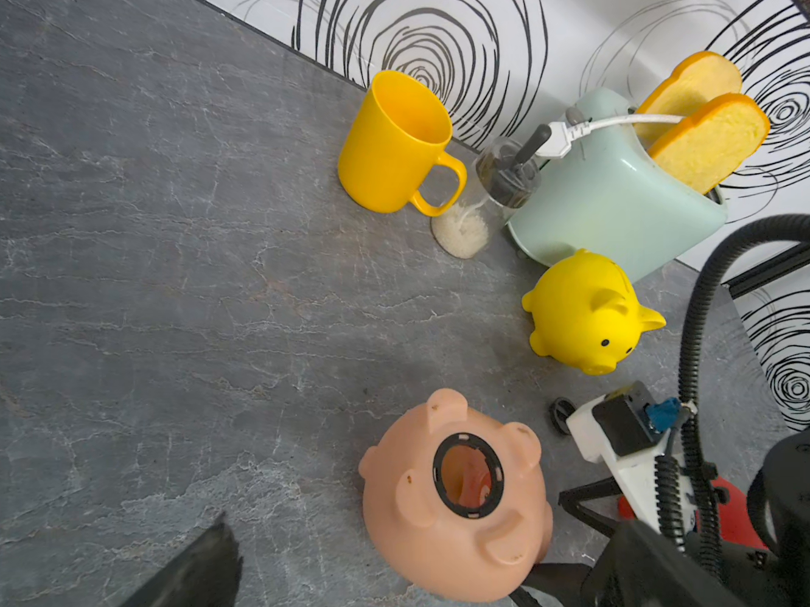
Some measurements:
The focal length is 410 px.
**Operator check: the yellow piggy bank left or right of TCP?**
Right

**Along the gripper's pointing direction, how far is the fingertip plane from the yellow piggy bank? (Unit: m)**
0.291 meters

